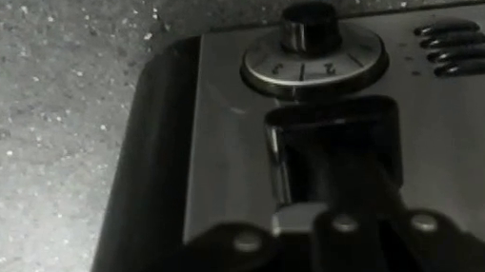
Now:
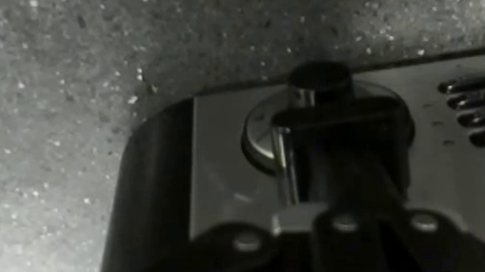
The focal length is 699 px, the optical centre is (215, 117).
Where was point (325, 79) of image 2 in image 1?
[313, 18]
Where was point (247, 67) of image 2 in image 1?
[249, 10]
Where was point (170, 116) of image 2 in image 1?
[179, 53]
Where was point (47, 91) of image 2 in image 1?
[73, 25]
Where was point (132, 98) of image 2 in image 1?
[148, 35]
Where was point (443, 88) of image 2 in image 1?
[417, 32]
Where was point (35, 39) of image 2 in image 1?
out of view
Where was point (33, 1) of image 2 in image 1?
out of view
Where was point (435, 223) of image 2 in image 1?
on the gripper
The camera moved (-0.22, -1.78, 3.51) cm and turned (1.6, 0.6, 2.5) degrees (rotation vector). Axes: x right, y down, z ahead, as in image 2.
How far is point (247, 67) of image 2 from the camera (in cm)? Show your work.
Same point in image 1: (249, 10)
Lens distortion: small
Corrected for the turn = (249, 10) rotated by (-1.6, -0.6, -2.5) degrees = (237, 29)
Parallax in y = 29 - 67 = -38 px
Pixels from centre = 29 - 117 = -88 px
Depth = (focal length × move down - pixels from centre × move ahead) / parallax = (699 × (-1.78) - (-88) × 3.51) / (-38) = (-1244.22 - (-308.88)) / (-38) = -935.34 / (-38) = 24.6 cm
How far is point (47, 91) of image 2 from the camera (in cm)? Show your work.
Same point in image 1: (73, 25)
Lens distortion: small
Corrected for the turn = (73, 25) rotated by (-1.6, -0.6, -2.5) degrees = (62, 51)
Parallax in y = 51 - 91 = -40 px
Pixels from centre = 51 - 117 = -66 px
Depth = (focal length × move down - pixels from centre × move ahead) / parallax = (699 × (-1.78) - (-66) × 3.51) / (-40) = (-1244.22 - (-231.66)) / (-40) = -1012.56 / (-40) = 25.3 cm
